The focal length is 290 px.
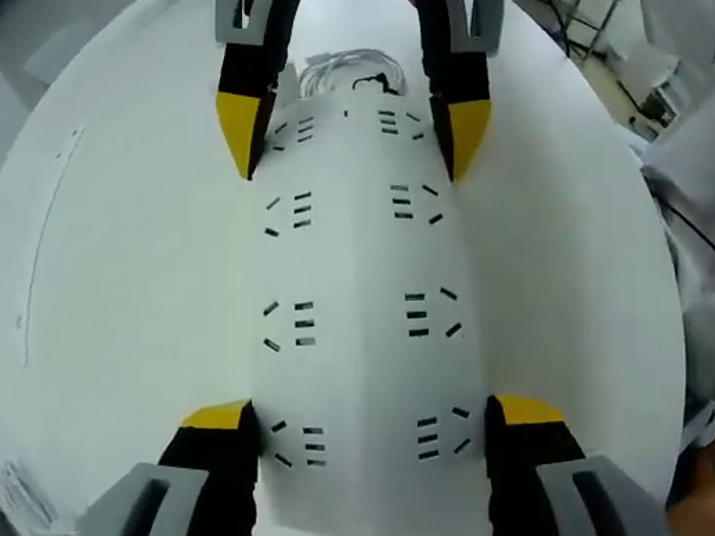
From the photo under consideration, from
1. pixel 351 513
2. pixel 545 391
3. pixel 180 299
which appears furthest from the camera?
pixel 180 299

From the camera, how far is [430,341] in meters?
0.100

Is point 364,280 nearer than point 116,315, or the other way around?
point 364,280

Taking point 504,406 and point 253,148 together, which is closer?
point 504,406

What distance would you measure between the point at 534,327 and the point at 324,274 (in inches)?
4.20

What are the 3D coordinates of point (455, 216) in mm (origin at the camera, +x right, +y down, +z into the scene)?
(43, -22, 122)

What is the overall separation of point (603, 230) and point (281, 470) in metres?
0.221

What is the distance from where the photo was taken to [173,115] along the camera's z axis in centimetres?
18.4

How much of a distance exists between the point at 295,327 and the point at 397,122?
105 millimetres

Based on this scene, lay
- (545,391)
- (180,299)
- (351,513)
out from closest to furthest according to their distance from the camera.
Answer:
1. (351,513)
2. (545,391)
3. (180,299)

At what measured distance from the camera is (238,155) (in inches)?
4.99

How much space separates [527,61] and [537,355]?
265 mm

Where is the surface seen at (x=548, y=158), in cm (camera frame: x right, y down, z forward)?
(12.8, -7.4, 15.7)

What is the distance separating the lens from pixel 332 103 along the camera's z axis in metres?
0.134

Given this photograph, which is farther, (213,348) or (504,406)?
(213,348)

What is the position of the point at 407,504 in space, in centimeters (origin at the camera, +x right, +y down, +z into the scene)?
(1.7, 8.5, 7.9)

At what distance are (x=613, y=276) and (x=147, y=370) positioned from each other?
0.930 feet

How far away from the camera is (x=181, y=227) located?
0.150m

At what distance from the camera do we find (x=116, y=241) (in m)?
0.151

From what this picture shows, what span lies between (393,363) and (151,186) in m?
0.192

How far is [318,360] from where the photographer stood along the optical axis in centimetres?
9.7

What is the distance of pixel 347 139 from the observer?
12.4 cm

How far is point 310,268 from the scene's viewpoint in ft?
0.355
